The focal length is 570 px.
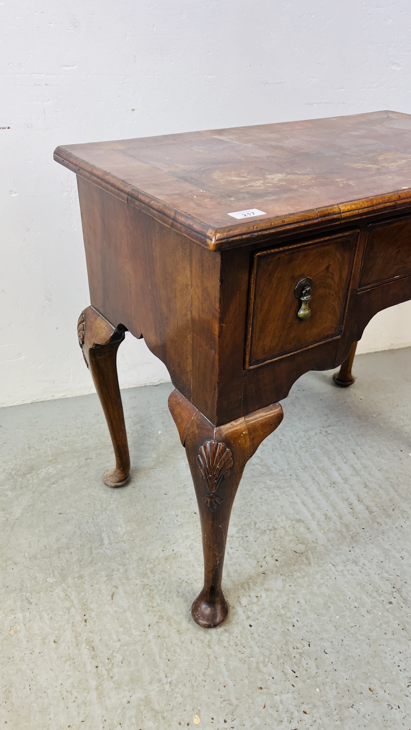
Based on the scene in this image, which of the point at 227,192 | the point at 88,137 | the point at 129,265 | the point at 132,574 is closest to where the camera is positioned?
the point at 227,192

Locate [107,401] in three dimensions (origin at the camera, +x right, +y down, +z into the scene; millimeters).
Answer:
(-242, 91, 1411)

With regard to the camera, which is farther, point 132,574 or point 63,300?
point 63,300

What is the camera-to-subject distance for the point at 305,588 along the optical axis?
1288mm

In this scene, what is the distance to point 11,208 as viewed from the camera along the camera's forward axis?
162 cm

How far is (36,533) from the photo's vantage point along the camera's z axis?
1.41 metres

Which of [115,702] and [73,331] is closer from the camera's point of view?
[115,702]

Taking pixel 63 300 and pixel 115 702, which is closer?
pixel 115 702

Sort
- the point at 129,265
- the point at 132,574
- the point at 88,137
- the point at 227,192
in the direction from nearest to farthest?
the point at 227,192 < the point at 129,265 < the point at 132,574 < the point at 88,137

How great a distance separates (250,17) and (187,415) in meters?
1.26

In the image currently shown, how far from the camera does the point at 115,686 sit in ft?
3.56

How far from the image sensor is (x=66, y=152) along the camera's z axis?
1146 millimetres

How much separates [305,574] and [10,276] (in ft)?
3.88

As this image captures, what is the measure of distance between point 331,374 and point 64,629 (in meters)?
1.32

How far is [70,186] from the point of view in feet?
5.42

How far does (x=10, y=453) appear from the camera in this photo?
167 centimetres

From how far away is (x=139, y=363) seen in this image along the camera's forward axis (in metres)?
1.99

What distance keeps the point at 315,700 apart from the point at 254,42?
1.68m

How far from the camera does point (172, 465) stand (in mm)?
1647

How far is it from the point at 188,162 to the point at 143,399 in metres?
1.02

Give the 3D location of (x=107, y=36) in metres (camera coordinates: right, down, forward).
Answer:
(-0.26, -0.88, 1.52)

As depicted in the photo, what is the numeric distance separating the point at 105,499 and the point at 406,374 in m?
1.22

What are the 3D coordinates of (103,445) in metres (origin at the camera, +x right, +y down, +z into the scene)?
(-0.31, 0.24, 1.72)
